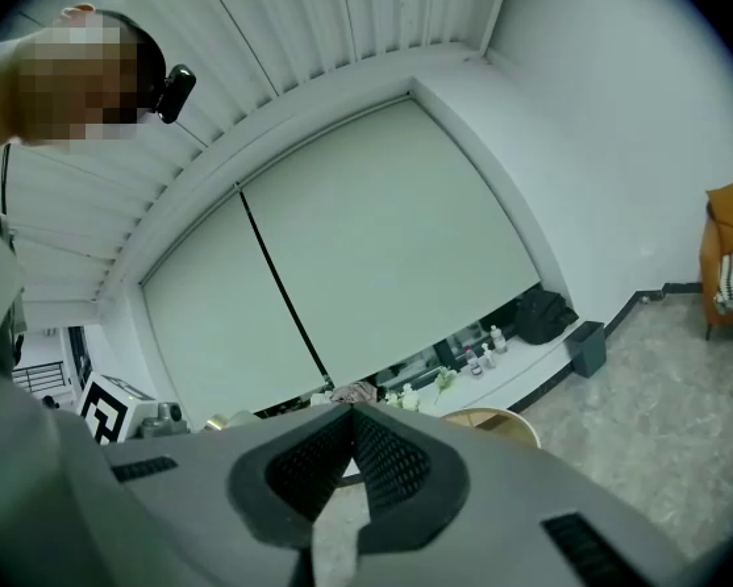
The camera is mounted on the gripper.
Work out how far the point at column 478, row 202 is from the camera's viewpoint. [feet] Number only.
Answer:
4.3
Camera distance of the point at column 445, row 240, in feet? Number only.
Answer:
4.3
What's the as-the-crow-flies distance from the point at column 478, row 202 to the point at column 282, row 400, in feet? Number only.
Answer:
7.0
please estimate depth for the point at column 282, row 400
[feet] Number only.
Answer:
4.4
Say the depth of the point at column 336, row 307. [feet] Number only.
Answer:
4.5
Between the point at column 392, row 169 and the point at column 445, row 240, what's the distance, in feet? Number only.
Answer:
2.2
What's the depth of the point at column 392, row 169 in this frame, in feet? Number only.
Answer:
4.5
What's the z-distance of the point at column 517, row 242 from the camera, in feet? Number only.
Answer:
4.2
